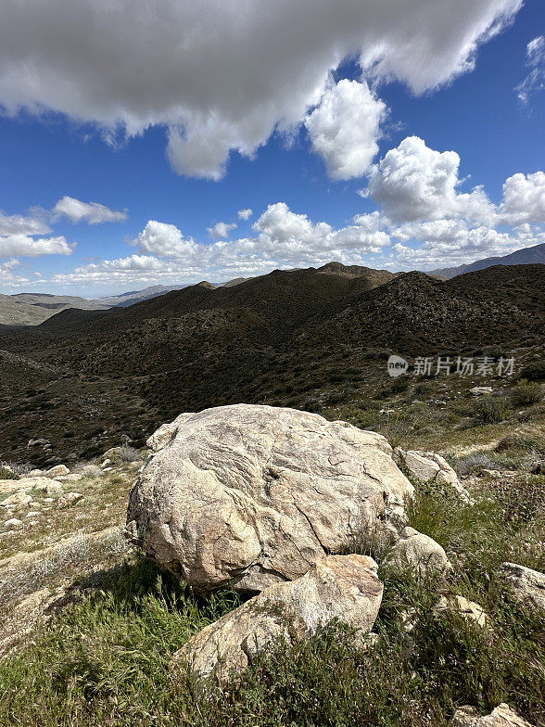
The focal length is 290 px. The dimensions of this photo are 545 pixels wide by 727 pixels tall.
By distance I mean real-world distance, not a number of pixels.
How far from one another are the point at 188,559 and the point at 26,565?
6070 millimetres

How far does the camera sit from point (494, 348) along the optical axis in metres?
26.5

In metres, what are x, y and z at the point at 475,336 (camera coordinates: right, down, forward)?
(23.62, -3.10, 33.41)

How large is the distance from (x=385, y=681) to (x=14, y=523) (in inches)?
459

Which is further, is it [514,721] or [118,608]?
[118,608]

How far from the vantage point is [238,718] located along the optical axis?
7.70ft

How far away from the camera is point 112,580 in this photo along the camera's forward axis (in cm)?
483

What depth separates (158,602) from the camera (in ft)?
11.9

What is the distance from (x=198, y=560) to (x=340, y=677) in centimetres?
199

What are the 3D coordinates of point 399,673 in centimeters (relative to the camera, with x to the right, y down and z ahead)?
(117, 287, 262)

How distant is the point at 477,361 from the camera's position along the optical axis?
2309 centimetres

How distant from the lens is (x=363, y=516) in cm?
432

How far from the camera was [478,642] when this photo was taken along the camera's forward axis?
2.65m

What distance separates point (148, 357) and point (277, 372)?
32.2 metres

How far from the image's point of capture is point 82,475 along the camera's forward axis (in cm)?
1455

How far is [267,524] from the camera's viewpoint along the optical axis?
4.14 meters

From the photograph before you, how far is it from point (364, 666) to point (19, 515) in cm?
1221

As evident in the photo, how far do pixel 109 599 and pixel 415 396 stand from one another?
18623 millimetres

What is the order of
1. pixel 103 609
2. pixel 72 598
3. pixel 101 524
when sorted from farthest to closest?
1. pixel 101 524
2. pixel 72 598
3. pixel 103 609

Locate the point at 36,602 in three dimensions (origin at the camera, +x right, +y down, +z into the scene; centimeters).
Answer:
(-436, 442, 521)

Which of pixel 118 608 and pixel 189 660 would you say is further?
pixel 118 608

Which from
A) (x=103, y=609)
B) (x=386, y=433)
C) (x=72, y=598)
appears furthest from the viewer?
(x=386, y=433)

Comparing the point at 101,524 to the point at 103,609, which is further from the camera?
the point at 101,524
